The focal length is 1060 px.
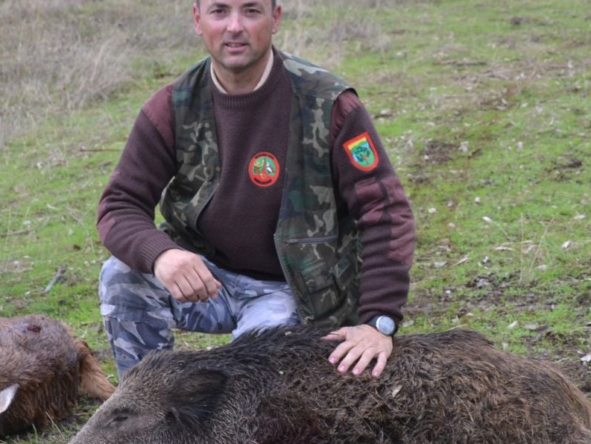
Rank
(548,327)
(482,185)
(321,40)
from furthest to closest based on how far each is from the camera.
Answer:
(321,40) → (482,185) → (548,327)

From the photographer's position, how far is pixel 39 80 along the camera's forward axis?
12.7m

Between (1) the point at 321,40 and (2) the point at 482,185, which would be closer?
(2) the point at 482,185

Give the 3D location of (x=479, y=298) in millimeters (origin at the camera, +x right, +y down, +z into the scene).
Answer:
(1115, 463, 6513)

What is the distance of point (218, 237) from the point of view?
4.82 metres

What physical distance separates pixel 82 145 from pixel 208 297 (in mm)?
6508

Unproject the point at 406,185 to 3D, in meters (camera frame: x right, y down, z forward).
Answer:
(0.91, -0.30, 8.70)

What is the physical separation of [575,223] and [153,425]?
163 inches

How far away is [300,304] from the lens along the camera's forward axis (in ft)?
15.7

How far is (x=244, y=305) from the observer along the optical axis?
16.4ft

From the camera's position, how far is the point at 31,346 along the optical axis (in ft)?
17.9

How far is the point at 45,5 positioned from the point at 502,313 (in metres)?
11.5

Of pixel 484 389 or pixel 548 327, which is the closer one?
pixel 484 389

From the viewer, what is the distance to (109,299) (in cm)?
491

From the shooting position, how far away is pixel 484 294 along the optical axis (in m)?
6.57

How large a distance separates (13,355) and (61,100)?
717 centimetres

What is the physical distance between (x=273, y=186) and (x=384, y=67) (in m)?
8.46

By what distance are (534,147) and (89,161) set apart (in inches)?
161

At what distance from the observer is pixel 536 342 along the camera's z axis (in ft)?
18.9

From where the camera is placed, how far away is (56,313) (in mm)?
7006

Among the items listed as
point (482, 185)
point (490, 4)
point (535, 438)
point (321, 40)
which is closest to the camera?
point (535, 438)

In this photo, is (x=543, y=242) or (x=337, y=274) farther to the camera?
(x=543, y=242)

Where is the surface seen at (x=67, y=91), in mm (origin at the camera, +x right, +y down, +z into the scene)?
(-2699, -1543, 12324)
